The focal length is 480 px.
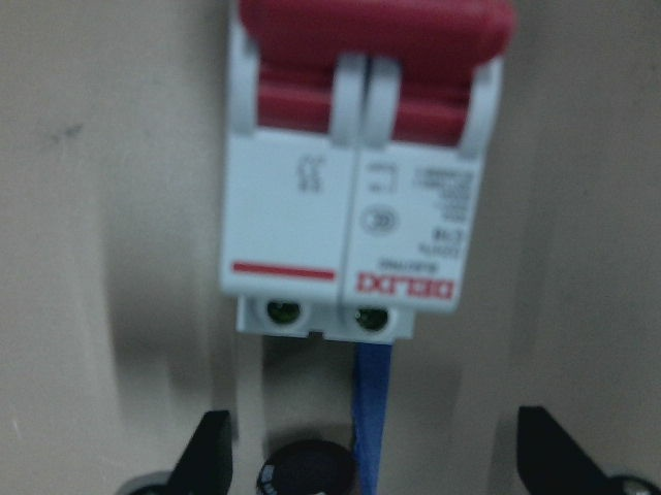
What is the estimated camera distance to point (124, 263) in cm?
13.5

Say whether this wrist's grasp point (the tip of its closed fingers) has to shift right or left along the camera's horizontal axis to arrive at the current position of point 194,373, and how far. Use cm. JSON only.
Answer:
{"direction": "left", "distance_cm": 5.5}

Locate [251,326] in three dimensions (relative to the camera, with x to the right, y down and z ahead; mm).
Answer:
(-17, 16, 95)

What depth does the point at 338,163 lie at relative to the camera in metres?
0.065

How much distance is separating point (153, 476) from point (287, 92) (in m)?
0.142

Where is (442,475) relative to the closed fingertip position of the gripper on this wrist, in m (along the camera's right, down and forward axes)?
(0.024, 0.019, 0.000)

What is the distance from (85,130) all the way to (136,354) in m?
0.065

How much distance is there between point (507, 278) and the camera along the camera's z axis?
0.143 metres

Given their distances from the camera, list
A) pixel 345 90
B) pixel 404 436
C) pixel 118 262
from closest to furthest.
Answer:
1. pixel 345 90
2. pixel 118 262
3. pixel 404 436

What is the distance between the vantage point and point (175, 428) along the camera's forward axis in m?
0.150

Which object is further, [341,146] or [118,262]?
[118,262]

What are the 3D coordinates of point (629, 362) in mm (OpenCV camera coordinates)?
(95, 37, 153)

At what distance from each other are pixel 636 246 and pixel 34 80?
0.568 feet

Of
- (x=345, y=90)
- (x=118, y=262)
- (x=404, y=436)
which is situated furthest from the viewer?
(x=404, y=436)

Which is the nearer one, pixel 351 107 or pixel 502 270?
pixel 351 107

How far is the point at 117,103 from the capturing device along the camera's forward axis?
12.3 cm

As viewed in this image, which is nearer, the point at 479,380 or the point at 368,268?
the point at 368,268

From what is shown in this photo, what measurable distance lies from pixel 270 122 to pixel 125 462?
0.137 metres

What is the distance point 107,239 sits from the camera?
0.435 ft

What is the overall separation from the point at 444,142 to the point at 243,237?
3.1 centimetres

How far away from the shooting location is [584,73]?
0.421 feet

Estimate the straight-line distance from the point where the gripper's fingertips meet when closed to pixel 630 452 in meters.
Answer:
0.091

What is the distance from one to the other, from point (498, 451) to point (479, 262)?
0.222ft

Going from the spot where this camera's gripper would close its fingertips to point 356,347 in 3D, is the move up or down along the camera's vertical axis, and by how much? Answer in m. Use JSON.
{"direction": "up", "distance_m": 0.028}

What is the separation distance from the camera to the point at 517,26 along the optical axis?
0.124 m

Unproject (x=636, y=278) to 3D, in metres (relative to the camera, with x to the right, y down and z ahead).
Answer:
(0.092, 0.010, 0.146)

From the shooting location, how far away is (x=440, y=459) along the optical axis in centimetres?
15.9
